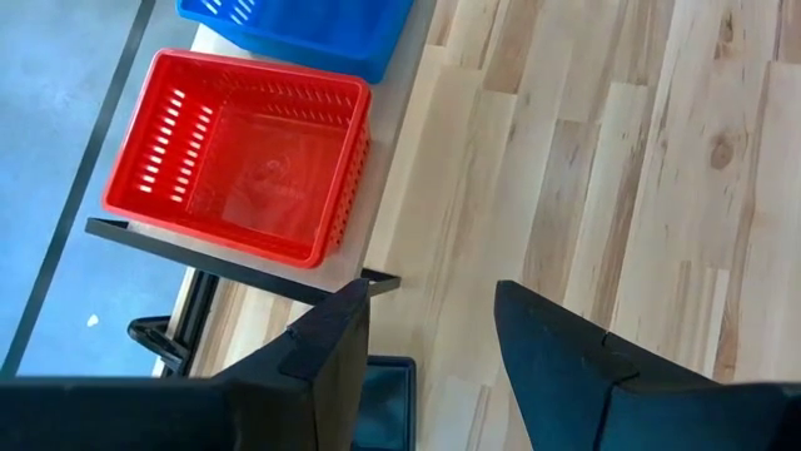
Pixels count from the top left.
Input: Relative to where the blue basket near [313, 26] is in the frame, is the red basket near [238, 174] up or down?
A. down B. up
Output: A
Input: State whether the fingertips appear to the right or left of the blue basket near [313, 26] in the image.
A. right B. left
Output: A
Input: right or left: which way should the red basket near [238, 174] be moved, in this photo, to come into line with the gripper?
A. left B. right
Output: B
